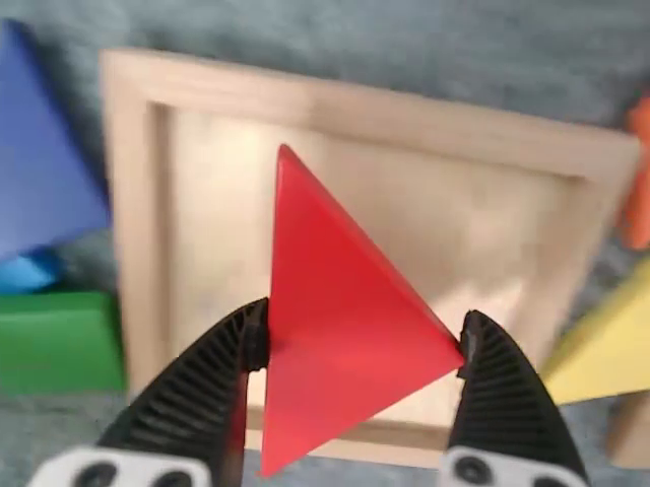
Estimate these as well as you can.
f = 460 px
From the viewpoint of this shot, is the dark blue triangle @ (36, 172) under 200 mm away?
Yes
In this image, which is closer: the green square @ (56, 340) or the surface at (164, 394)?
Looks like the surface at (164, 394).
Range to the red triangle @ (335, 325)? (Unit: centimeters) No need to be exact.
About 11 cm.
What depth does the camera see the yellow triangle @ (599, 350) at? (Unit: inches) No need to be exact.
About 6 in.
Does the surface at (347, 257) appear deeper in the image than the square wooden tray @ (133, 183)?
No
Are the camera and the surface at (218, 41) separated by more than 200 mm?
No
